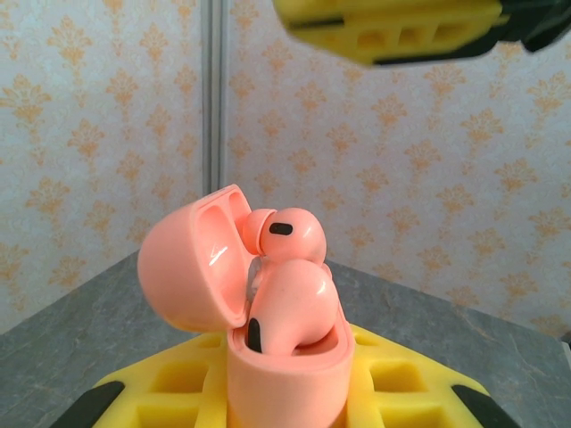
Distance of the coral-pink charging case @ (284, 375) relative to the surface at (376, 152)? (Unit: inches) Roughly is fine. Just the number.
24
What's the depth of the coral-pink charging case @ (284, 375) in this frame? (Unit: inches) Roughly is fine. Just the number.
2
How far back from the lens is the surface at (248, 329)? (Unit: inches) Roughly is fine. Just the number.
2
